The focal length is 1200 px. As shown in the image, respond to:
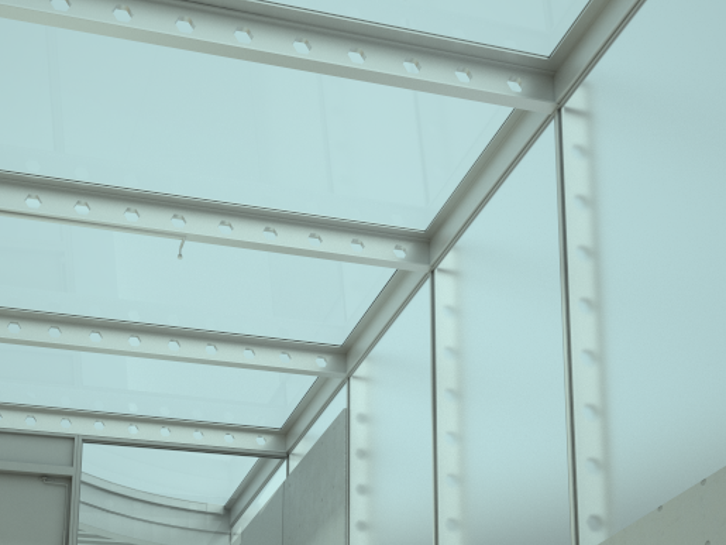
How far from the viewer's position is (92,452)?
422 inches

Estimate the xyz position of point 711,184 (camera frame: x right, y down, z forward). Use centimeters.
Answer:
(147, -33, 557)

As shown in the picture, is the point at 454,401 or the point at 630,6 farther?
the point at 454,401

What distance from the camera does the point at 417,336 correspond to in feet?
28.3

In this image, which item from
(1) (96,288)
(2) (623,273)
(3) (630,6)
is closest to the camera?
(2) (623,273)

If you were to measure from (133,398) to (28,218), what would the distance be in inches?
125

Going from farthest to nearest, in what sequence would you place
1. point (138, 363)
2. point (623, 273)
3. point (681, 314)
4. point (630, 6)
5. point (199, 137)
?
point (138, 363) > point (199, 137) > point (630, 6) > point (623, 273) > point (681, 314)

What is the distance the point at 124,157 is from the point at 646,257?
3.29 m

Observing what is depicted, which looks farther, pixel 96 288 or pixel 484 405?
pixel 96 288

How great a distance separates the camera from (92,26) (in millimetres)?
6414

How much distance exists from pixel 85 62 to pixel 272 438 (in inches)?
201

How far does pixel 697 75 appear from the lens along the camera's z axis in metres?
5.91

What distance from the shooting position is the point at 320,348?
393 inches

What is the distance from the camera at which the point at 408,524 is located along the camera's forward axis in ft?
26.6

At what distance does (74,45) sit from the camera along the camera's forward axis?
687 cm

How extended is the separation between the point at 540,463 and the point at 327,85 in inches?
94.1

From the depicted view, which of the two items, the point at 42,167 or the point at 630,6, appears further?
the point at 42,167

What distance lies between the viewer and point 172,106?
7.34 m

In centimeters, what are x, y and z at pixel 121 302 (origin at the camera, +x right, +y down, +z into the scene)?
(-177, 21, 920)

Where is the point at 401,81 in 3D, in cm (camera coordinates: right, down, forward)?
(19, -92, 693)

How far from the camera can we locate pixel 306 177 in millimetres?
7997

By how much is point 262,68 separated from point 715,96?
2497mm

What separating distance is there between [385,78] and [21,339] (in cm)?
372
